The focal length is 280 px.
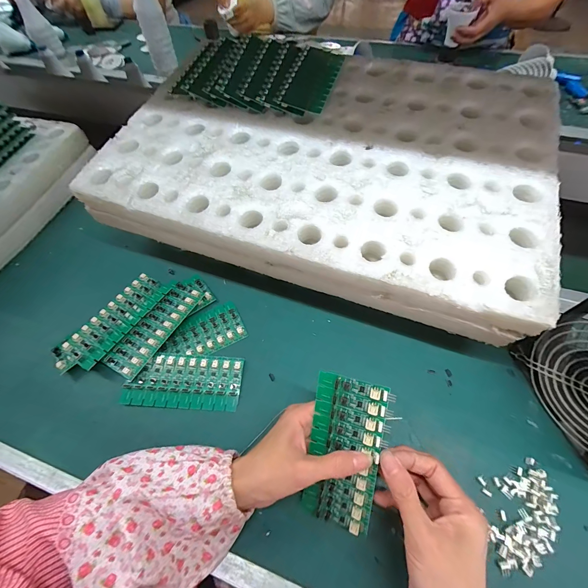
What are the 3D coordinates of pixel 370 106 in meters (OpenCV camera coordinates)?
(0.107, -0.262, 0.396)

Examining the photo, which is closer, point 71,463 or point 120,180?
point 71,463

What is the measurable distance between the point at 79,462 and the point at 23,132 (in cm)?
59.4

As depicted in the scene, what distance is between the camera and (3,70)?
104.6cm

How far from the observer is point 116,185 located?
363mm

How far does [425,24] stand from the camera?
83.0 centimetres

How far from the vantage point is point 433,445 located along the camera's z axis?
30.6cm

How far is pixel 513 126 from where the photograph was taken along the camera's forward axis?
35.6cm

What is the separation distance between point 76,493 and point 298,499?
0.20 meters

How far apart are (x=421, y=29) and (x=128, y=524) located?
1258 mm

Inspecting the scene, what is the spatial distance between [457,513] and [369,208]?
0.942ft

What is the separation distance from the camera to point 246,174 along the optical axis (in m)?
0.36

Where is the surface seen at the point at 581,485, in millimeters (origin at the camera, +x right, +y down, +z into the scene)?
(284, 189, 280)

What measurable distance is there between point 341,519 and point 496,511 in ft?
0.49

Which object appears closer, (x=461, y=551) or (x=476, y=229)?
(x=461, y=551)

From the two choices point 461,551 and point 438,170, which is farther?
point 438,170

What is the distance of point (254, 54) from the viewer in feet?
1.42

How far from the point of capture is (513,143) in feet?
1.13

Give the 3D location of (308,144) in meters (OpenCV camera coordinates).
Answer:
(0.019, -0.197, 0.373)

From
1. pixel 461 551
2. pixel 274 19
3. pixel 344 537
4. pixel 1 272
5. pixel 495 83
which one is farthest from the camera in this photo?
pixel 274 19

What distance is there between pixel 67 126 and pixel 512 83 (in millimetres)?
728

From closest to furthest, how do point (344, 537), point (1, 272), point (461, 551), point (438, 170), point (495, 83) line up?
point (461, 551) < point (344, 537) < point (438, 170) < point (495, 83) < point (1, 272)

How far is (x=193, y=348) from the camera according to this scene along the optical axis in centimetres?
37.4
